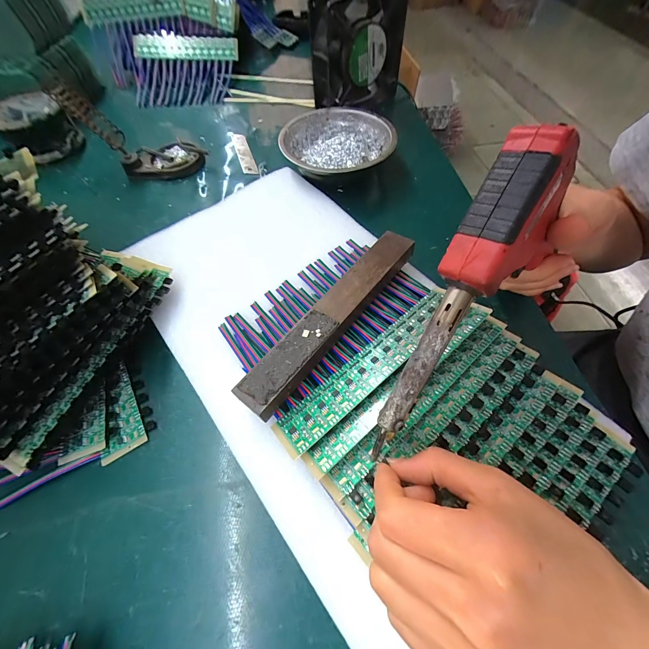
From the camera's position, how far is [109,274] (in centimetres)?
21.6

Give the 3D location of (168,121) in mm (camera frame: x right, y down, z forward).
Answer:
(-269, -350, 525)

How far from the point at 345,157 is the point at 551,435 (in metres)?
0.328

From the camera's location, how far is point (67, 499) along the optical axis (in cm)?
20.4

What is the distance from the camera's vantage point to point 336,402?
0.197 metres

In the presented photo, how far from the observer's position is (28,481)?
0.682 feet

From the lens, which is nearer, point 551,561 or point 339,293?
point 551,561

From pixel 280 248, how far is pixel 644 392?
329mm

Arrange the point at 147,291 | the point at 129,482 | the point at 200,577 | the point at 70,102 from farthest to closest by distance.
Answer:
the point at 70,102
the point at 147,291
the point at 129,482
the point at 200,577

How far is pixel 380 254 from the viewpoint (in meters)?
0.255

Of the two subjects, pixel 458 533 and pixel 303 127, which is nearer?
pixel 458 533

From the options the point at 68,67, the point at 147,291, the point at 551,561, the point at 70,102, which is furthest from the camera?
the point at 68,67

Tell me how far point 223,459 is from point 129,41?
696mm

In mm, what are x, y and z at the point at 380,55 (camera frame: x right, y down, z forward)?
(72, -345, 390)

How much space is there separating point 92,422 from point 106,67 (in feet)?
2.062

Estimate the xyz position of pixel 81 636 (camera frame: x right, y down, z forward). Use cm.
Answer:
(-13.5, 17.3, 16.8)

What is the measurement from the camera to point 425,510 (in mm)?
128

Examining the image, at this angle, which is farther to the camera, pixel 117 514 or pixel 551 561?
pixel 117 514

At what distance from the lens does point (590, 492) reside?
176mm

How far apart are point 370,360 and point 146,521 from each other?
18.0 centimetres

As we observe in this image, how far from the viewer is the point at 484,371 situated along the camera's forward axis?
0.208m

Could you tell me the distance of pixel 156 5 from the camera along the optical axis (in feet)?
1.718

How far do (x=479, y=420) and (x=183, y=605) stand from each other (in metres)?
0.206
